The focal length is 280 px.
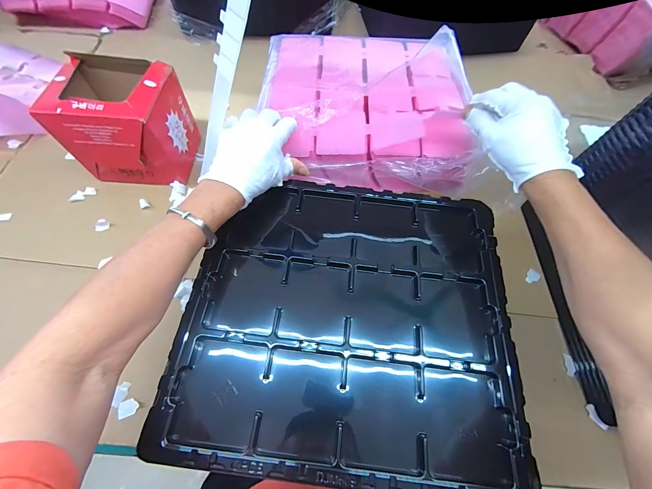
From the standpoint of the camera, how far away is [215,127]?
13.67 inches

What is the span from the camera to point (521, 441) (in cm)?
27.0

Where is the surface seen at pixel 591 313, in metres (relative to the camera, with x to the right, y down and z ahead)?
(0.225, 0.058, 0.237)

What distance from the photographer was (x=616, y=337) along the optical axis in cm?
21.9

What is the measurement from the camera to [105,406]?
0.743 feet

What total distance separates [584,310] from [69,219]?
0.690 m

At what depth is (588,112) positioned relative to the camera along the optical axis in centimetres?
57.5

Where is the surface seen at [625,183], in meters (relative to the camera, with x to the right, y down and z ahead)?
(0.351, -0.072, 0.329)

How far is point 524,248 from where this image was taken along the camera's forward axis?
460 mm

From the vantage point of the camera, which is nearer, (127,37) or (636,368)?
(636,368)

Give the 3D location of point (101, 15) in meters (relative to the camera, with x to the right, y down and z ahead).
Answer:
(-0.528, -0.540, 0.659)

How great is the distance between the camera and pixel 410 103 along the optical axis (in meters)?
0.463

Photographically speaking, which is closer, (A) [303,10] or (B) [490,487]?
(B) [490,487]

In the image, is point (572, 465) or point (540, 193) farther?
point (572, 465)

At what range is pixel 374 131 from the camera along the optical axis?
42.7 centimetres

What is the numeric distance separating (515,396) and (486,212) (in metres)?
0.224

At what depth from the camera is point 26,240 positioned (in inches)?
17.43

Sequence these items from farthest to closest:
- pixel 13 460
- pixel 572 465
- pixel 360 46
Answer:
pixel 360 46
pixel 572 465
pixel 13 460

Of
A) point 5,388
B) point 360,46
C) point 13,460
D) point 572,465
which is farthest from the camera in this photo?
point 360,46

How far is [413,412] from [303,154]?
0.354 meters

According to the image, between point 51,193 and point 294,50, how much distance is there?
487 mm

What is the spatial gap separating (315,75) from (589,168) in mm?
432

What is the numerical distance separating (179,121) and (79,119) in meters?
0.126
